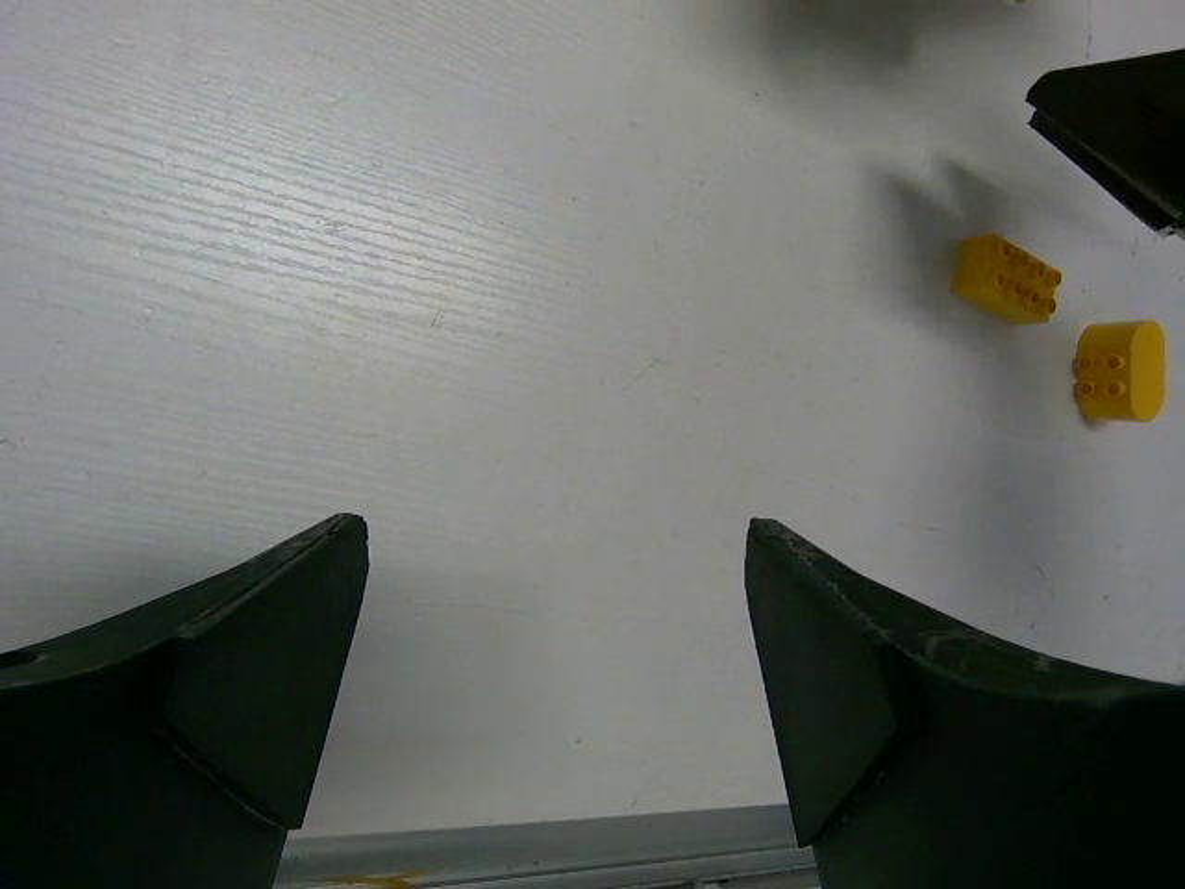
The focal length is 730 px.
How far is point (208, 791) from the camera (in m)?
0.088
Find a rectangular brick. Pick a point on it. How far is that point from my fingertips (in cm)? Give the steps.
Where the fingertips would meet: at (552, 533), depth: about 14.9 cm
Rectangular brick: at (1004, 280), depth: about 39.6 cm
Ahead = object depth - fingertip depth = 39.6 - 14.9 = 24.7 cm
Right of the fingertips: about 23.9 cm
Down from the fingertips: about -11.1 cm
Total distance = sqrt(ahead^2 + right^2 + down^2) = sqrt(24.7^2 + 23.9^2 + (-11.1)^2) = 36.1 cm
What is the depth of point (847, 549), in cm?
38.5
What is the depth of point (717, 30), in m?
0.325
